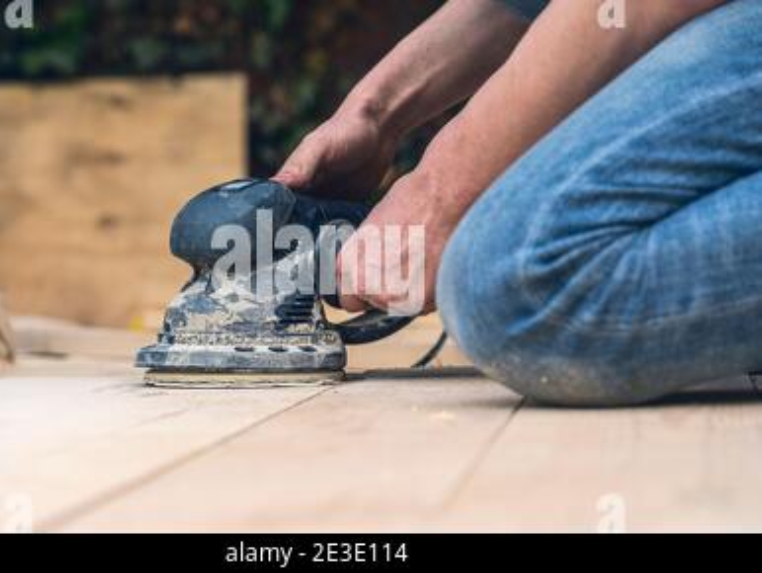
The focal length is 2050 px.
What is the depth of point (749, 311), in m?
1.347
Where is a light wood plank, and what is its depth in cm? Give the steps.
Position in the image: (326, 463)
Edges: (58, 526), (512, 411)
Size in the image = √((512 − 58)² + (526 − 411)²) = 468 px
Actual size ≈ 27.0 cm
Distance = focal length × actual size / size in the image = 2050 × 27.0 / 468 = 118.3 cm
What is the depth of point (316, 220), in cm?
163.2
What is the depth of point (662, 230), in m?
1.346
